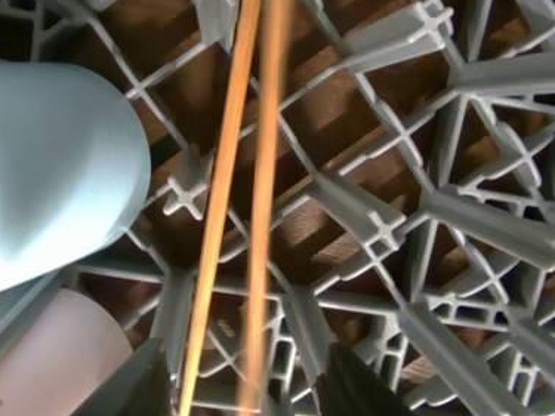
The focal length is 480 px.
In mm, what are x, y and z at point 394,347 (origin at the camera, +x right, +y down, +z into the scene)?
(53, 63, 226)

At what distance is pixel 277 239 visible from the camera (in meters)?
0.222

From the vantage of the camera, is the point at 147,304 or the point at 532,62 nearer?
the point at 532,62

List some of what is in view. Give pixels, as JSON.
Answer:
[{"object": "wooden chopsticks", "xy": [233, 129]}]

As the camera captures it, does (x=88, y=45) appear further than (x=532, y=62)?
Yes

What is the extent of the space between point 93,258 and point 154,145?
0.181 feet

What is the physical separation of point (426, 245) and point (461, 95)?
0.065 metres

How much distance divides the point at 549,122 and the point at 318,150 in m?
0.103

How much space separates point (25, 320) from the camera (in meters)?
0.155

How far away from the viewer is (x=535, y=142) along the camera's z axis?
213mm

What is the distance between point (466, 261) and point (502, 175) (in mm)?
42

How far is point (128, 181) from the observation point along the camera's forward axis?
161 millimetres

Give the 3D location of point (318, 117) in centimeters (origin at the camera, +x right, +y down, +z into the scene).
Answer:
(1.8, -4.0, 21.3)

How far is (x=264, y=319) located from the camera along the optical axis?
0.701 ft

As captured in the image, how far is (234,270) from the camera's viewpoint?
216mm

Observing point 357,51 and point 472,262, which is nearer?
point 357,51

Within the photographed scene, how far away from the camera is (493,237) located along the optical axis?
169mm

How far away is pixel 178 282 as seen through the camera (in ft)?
0.646
